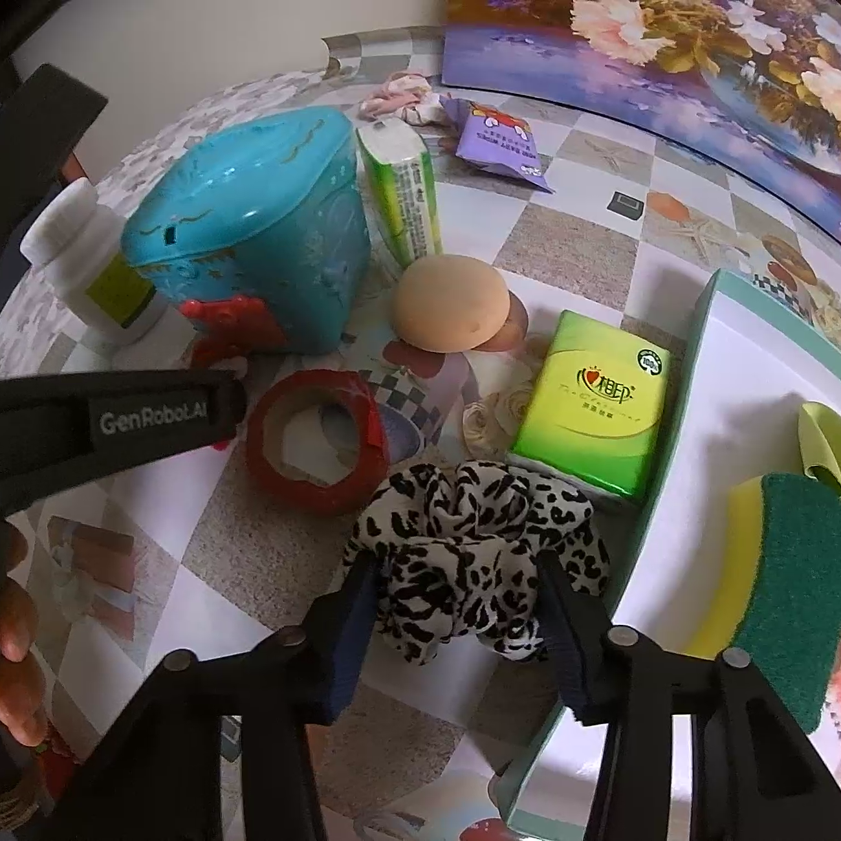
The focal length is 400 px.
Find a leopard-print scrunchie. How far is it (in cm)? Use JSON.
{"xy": [471, 550], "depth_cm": 10.1}
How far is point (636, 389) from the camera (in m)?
0.126
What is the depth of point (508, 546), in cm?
10.6
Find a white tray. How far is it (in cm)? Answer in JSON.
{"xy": [736, 363], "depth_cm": 15.0}
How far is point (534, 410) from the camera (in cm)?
12.6
